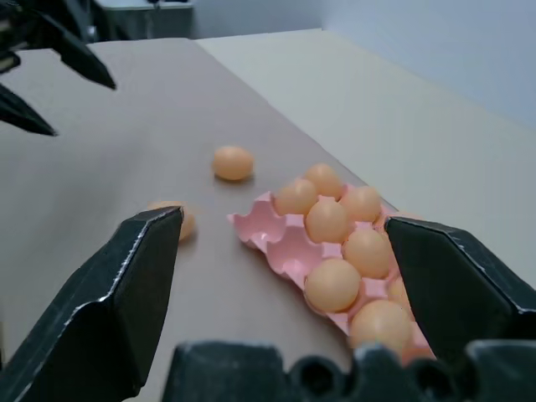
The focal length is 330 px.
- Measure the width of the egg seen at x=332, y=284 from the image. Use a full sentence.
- Side to side, the width of the egg seen at x=332, y=284 is about 0.042 m.
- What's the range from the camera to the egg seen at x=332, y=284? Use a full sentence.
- Along the camera's viewing axis, the egg seen at x=332, y=284 is 0.245 m out.
